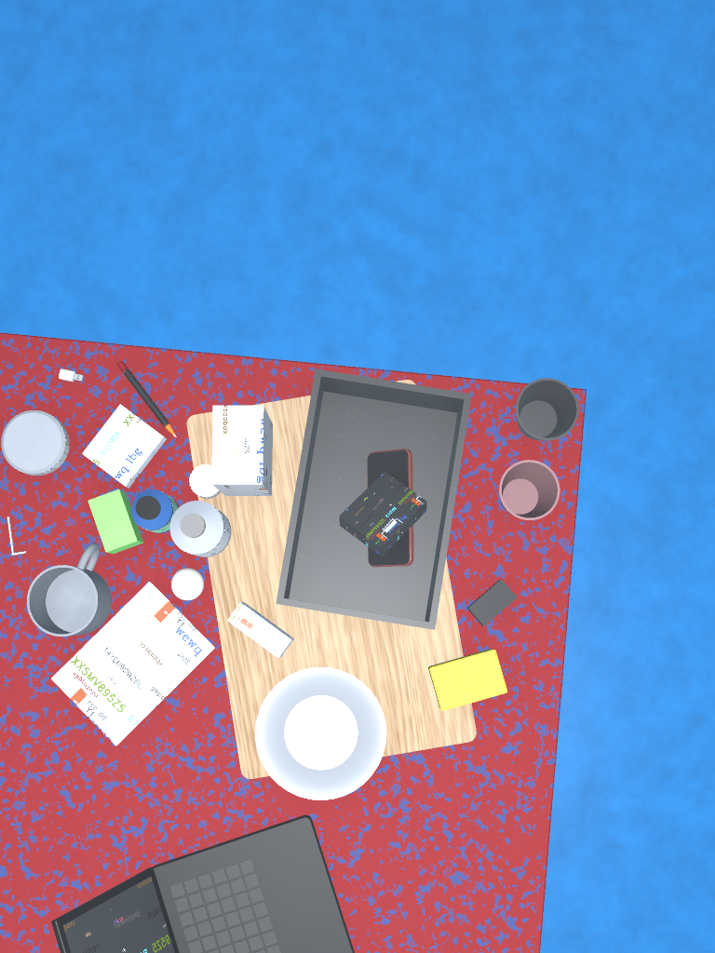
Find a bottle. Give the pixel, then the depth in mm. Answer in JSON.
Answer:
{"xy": [154, 510], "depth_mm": 1705}

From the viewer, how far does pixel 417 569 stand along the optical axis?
5.911 feet

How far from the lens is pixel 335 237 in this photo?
279.4 centimetres

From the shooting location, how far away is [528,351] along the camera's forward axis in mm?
2770

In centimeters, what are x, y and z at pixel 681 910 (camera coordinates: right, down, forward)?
(63.6, 85.4, 266.0)

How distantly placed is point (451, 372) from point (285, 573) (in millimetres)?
1166

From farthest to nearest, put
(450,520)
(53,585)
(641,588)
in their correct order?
(641,588), (53,585), (450,520)

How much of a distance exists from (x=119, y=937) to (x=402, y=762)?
1.368 feet

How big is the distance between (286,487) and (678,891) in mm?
1376

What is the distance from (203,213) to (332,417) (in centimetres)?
112.0

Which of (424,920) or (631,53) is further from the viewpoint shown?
(631,53)

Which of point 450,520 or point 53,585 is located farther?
point 53,585

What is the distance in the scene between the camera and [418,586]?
1.80 m

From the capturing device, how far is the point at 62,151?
2.81 metres

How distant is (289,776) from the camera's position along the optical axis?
5.796 feet

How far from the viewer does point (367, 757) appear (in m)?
1.77

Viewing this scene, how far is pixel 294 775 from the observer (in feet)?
5.80

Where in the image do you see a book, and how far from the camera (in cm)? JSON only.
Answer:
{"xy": [132, 663], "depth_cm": 178.4}

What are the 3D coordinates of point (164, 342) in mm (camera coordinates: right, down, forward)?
(-396, -274, 2774)
